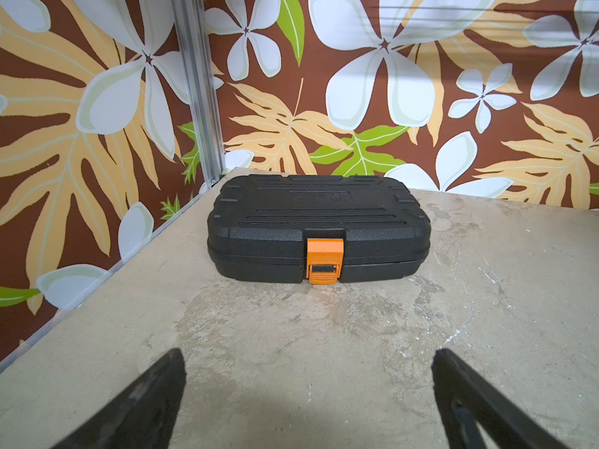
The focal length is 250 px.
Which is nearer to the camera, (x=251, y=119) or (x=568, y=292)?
(x=568, y=292)

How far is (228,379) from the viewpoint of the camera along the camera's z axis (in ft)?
0.660

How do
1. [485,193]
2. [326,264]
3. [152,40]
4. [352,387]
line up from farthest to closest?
1. [485,193]
2. [152,40]
3. [326,264]
4. [352,387]

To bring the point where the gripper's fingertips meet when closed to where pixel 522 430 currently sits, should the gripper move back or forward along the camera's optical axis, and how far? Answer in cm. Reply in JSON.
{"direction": "back", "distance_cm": 3.8}

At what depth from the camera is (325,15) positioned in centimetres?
38.6

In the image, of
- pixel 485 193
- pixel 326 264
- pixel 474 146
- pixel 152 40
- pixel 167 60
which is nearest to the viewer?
pixel 326 264

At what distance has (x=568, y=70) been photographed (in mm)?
350

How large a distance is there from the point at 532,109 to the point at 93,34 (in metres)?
0.612

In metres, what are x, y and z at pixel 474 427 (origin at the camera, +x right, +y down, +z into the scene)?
(0.055, 0.060, 0.078)

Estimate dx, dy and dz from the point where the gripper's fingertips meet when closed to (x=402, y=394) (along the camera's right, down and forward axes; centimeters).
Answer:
(7.5, 7.2, 9.5)

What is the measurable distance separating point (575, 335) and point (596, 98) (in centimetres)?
35.7

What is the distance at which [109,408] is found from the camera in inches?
2.68

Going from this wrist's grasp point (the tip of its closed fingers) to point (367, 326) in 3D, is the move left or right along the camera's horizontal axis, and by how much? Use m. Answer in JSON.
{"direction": "right", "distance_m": 0.061}

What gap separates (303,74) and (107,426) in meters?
0.476

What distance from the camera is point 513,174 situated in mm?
436

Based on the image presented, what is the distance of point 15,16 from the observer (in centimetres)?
22.8

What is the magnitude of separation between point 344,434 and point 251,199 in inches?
8.53

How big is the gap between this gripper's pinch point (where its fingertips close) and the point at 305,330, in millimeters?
146

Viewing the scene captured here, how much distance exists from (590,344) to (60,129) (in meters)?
0.557

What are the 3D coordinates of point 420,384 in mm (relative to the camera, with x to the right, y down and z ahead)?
(96, 118, 196)

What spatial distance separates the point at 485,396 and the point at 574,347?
0.834ft

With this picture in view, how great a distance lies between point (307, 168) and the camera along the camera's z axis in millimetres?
523

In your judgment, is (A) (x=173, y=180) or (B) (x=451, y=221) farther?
(A) (x=173, y=180)

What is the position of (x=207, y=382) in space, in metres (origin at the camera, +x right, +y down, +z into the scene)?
(-0.071, 0.115, 0.200)

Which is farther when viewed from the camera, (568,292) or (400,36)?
(400,36)

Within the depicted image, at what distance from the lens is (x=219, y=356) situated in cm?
21.6

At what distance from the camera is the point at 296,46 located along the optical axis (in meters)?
0.417
